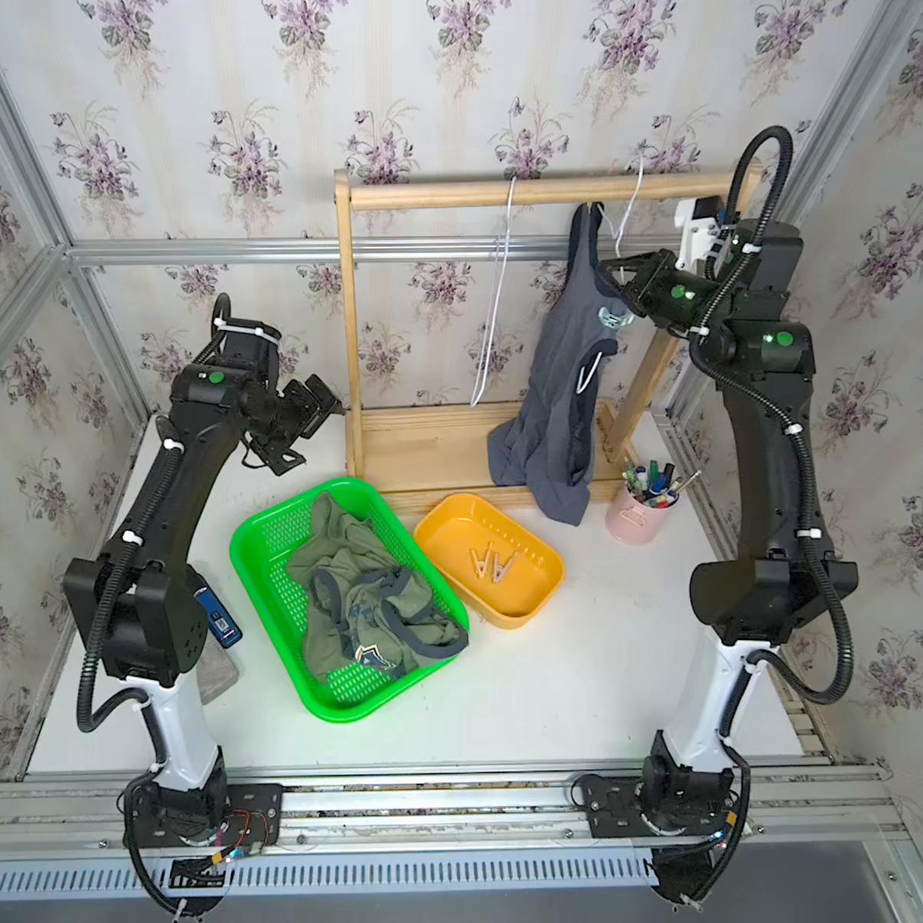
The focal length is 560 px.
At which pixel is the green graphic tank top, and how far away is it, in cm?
(363, 608), 83.5 cm
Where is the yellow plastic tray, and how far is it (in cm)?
(492, 564), 97.9 cm
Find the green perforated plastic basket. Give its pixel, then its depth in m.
(263, 550), 0.981 m
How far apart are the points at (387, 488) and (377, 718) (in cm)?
45.8
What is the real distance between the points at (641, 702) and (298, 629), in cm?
54.1
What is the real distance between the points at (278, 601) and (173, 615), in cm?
48.0
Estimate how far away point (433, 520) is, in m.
0.989
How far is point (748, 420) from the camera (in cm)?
54.4
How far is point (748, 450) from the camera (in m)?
0.545
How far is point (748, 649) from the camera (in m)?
0.574
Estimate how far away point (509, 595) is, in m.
0.942
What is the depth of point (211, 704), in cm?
83.4
